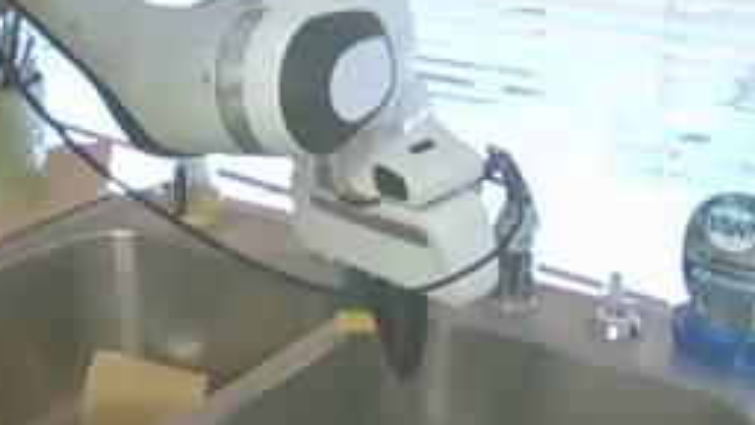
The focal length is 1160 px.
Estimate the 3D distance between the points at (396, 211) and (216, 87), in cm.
15.5
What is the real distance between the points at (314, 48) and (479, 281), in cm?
20.5
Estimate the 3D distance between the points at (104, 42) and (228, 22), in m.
0.075
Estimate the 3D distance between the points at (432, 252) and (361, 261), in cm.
9.3
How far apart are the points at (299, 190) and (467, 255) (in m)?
0.178
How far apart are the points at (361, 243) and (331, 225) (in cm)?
3.6
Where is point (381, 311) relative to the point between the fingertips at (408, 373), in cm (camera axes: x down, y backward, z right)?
-4.9, 2.8, -2.1
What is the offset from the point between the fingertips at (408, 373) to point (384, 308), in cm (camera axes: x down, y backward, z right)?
-5.1, 3.3, -1.9
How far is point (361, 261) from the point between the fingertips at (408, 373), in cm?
10.5
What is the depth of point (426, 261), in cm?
79.8
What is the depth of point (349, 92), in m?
0.699
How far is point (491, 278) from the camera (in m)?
0.797
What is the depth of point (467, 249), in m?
0.779
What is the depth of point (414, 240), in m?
0.804
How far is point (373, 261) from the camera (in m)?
0.853
